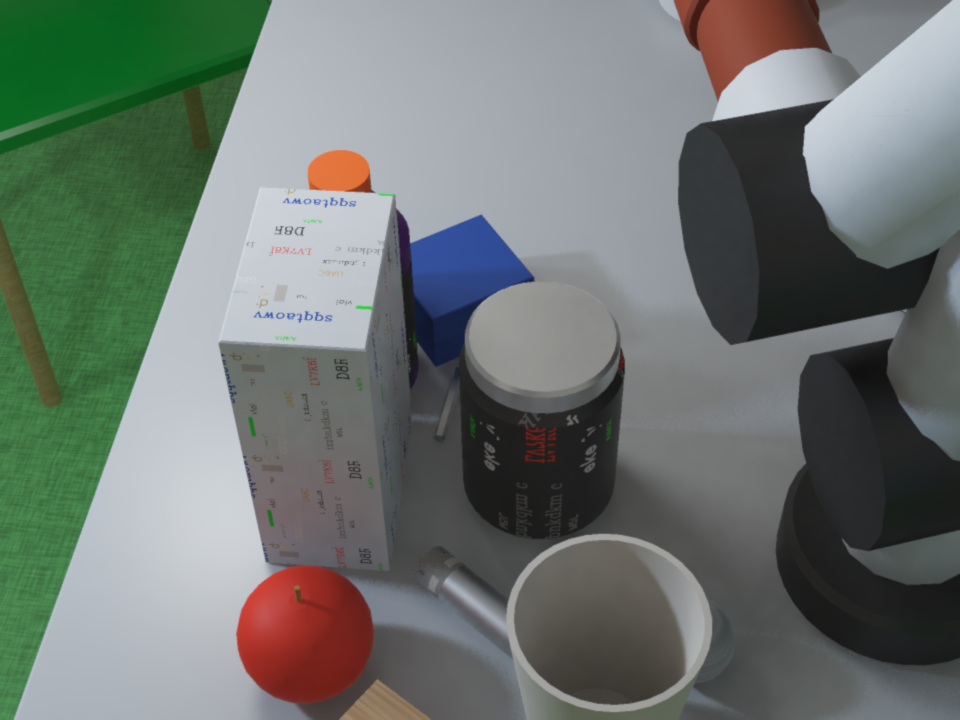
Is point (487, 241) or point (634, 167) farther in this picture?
point (634, 167)

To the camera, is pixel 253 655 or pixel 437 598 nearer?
pixel 253 655

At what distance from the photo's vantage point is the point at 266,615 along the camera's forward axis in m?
0.67

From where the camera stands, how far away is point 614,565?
64.5 cm

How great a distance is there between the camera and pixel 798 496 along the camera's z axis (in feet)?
2.42

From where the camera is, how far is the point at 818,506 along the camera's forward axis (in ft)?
2.40

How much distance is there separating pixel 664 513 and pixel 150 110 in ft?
6.07

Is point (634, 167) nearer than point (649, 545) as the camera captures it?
No

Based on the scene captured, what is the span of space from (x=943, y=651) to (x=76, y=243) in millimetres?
1774

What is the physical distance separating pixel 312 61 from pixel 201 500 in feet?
1.19

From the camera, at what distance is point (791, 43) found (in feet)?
2.14

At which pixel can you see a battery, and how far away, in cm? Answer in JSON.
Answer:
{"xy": [465, 595], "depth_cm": 72.1}

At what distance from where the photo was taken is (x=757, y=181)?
22.06 inches

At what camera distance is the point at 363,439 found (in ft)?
2.21

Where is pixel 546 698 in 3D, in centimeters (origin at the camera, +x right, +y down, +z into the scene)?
(2.6, 13.3, 59.6)

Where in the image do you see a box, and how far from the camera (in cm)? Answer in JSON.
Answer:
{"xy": [458, 282], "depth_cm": 82.8}

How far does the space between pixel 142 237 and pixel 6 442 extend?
0.40 metres

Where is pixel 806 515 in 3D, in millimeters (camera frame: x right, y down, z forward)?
(157, 75, 730)

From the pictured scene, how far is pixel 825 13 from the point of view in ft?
3.43
